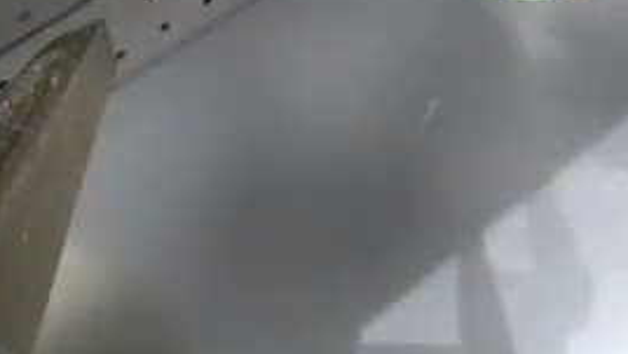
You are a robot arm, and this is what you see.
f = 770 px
Between pixel 589,315 and pixel 453,36, the one lying at greater depth is pixel 453,36.
The depth of pixel 151,179 is 34.8 centimeters.
The image puts pixel 476,141 at a depth of 33.5 centimeters.
The distance from the camera to pixel 235,19 is 38.4 centimeters.
The camera is separated from pixel 507,291 by 30.3 centimeters.
The camera is separated from pixel 270,158 by 34.5 centimeters.
